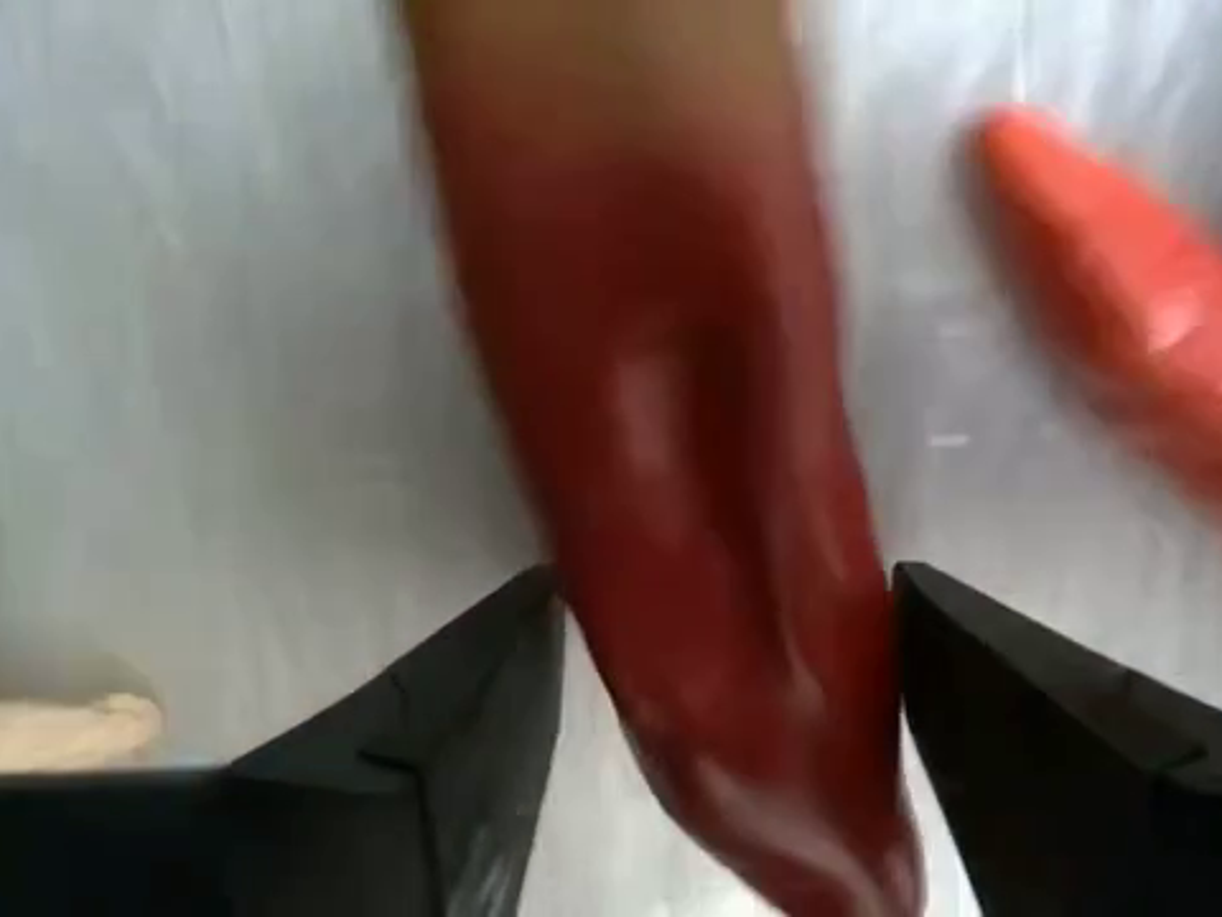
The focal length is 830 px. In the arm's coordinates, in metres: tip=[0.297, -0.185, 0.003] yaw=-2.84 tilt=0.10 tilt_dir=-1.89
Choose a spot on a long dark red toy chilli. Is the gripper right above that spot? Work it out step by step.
Long dark red toy chilli: pixel (614, 105)
Going straight down, the gripper lands at: (729, 610)
Error right in the picture ≈ -0.015 m
Error up in the picture ≈ 0.061 m
Picture right, in the arm's axes = (cos(yaw), sin(yaw)) = (cos(-2.84), sin(-2.84)) = (-0.955, -0.297)
Picture up, in the arm's axes = (-sin(yaw), cos(yaw)) = (0.297, -0.955)
Move = error right × picture right + error up × picture up = -0.015 × (-0.955, -0.297) + 0.061 × (0.297, -0.955) = (0.032, -0.054) m
Goal = tip + move = (0.297, -0.185) + (0.032, -0.054) = (0.329, -0.239) m
Distance to move = √(0.032² + (-0.054)²) = 0.063 m
Lined up (within 0.02 m)? 0.063 ≥ 0.02, so no
